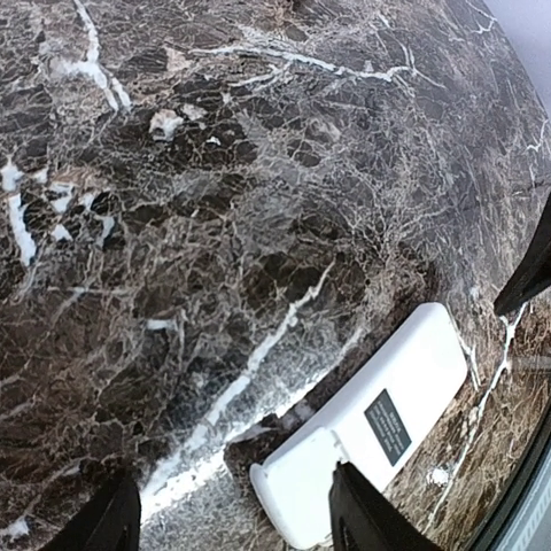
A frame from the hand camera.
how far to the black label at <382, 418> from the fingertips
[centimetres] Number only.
9.6
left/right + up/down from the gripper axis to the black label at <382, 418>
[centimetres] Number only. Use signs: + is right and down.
(6.7, 3.6)
